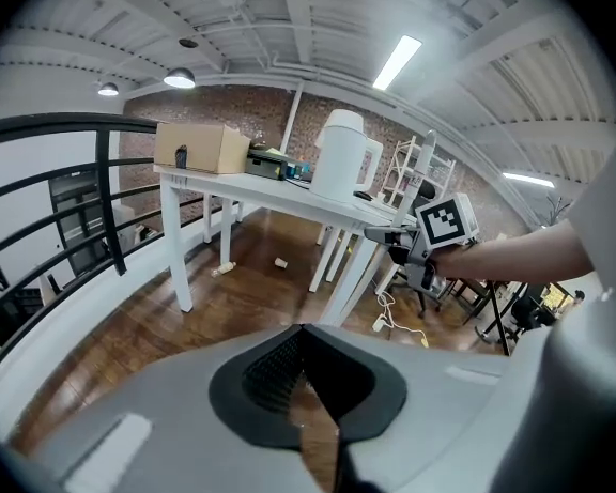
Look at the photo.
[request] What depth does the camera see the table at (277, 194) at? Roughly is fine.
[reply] 0.42 m
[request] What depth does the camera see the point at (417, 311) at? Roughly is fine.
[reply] 1.35 m
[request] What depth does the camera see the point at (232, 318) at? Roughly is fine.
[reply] 0.82 m
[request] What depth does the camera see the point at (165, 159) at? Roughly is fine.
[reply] 0.35 m
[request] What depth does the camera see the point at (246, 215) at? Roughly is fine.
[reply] 2.29 m
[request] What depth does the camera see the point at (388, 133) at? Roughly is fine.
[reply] 2.64 m
